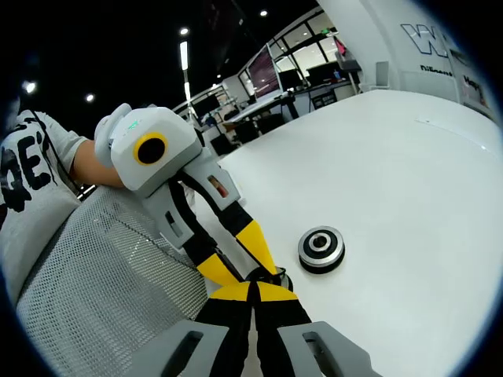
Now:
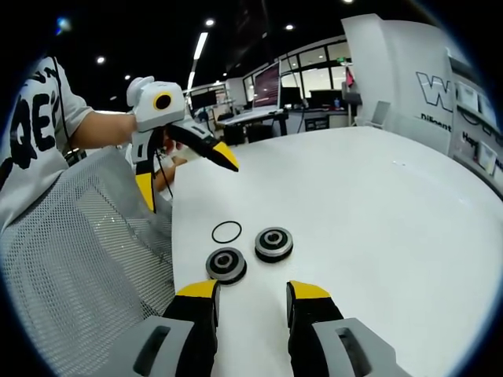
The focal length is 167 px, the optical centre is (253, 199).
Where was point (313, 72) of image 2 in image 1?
[303, 51]
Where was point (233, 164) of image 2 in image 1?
moved
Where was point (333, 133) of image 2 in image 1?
[344, 104]
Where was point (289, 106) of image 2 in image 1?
[292, 89]
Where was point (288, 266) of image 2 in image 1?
[344, 274]
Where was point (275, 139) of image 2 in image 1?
[288, 124]
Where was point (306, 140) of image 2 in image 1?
[319, 119]
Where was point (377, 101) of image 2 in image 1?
[375, 63]
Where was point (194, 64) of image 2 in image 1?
[185, 75]
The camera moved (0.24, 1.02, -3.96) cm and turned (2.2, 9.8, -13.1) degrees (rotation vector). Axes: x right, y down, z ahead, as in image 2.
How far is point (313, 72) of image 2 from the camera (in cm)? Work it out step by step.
In image 1: (303, 51)
Lens distortion: too large to triangulate
Estimated depth ≈ 271.6 cm
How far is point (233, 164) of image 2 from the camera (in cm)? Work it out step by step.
In image 1: it moved, so can't triangulate
Estimated depth ≈ 21.9 cm
